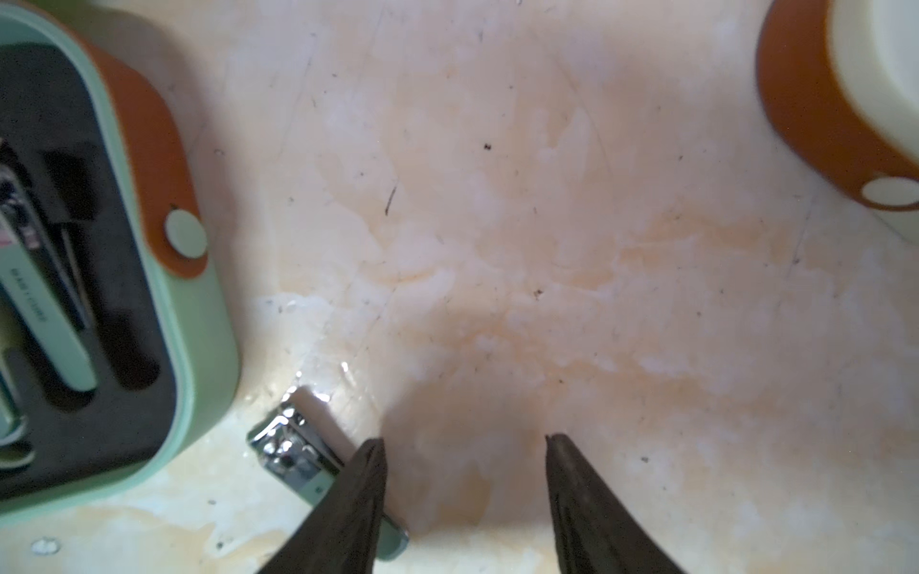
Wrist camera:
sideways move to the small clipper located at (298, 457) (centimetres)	4.9 to the left
